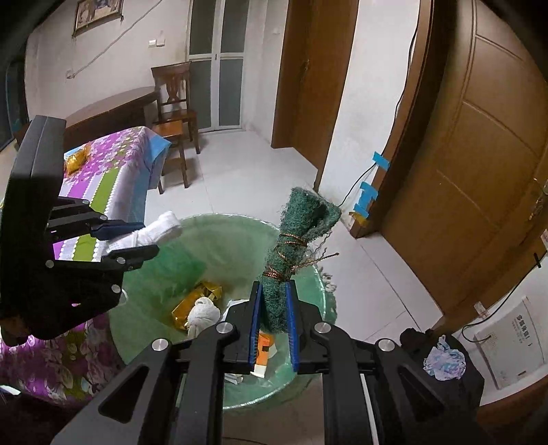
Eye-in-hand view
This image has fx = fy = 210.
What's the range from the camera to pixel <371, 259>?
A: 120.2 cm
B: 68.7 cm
A
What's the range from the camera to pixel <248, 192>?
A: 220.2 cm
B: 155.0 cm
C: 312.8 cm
B
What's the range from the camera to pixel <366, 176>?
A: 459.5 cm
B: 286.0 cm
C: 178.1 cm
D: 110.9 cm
D
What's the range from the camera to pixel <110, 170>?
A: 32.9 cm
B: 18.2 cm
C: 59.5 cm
A
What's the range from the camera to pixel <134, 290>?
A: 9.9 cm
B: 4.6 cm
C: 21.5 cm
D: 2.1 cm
C
